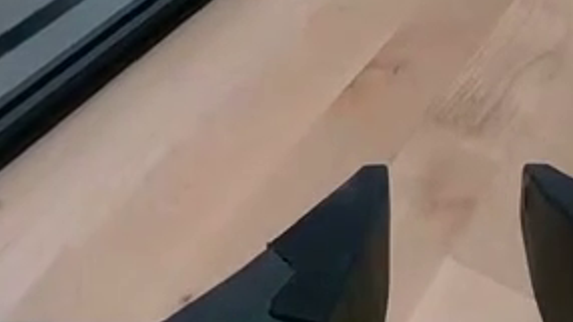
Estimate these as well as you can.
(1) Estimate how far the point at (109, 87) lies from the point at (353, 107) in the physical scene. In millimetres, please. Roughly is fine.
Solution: 136 millimeters
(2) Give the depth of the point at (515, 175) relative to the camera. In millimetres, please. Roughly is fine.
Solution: 305 millimeters
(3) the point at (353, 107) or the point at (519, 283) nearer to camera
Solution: the point at (519, 283)
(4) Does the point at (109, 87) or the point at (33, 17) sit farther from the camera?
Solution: the point at (33, 17)
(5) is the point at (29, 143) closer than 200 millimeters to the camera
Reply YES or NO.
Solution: NO
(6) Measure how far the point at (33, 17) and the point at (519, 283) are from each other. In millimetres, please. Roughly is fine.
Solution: 1839 millimeters
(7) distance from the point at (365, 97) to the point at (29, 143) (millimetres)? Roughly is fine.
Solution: 172 millimeters
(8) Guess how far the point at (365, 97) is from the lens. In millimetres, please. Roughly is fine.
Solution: 347 millimeters
